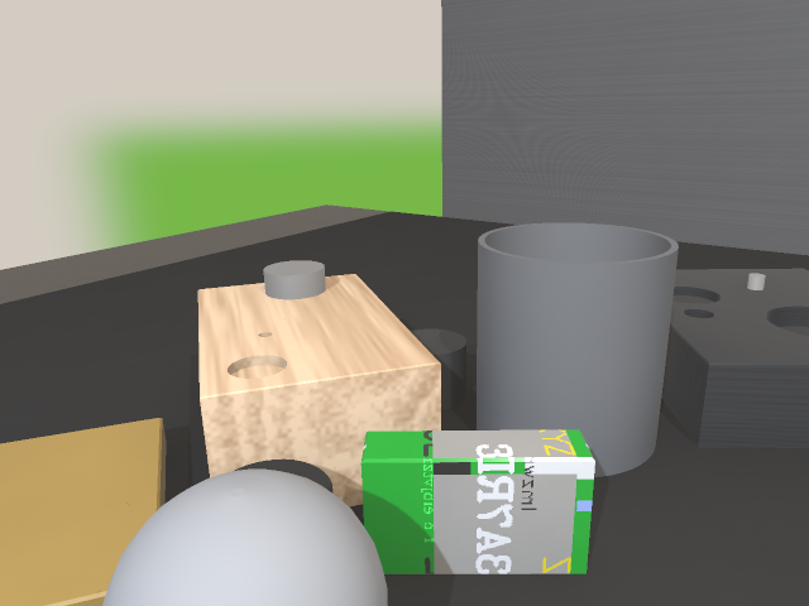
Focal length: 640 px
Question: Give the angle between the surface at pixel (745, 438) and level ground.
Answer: 90°.

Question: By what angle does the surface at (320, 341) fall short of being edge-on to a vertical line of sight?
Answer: 90°.

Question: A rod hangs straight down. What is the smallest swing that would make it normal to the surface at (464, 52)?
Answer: 90°.

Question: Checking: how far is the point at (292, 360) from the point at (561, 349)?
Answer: 8.9 centimetres.

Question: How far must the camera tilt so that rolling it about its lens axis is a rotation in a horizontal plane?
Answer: 72°.

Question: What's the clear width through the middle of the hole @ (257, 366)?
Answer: 1.9 centimetres.

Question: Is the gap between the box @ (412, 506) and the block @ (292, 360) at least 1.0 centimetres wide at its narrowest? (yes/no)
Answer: Yes.

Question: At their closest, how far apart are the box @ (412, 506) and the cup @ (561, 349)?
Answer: 3.3 centimetres.

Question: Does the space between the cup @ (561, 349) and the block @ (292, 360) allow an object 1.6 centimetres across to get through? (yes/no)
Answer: Yes.

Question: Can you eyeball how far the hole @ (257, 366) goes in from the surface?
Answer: 0.4 centimetres.

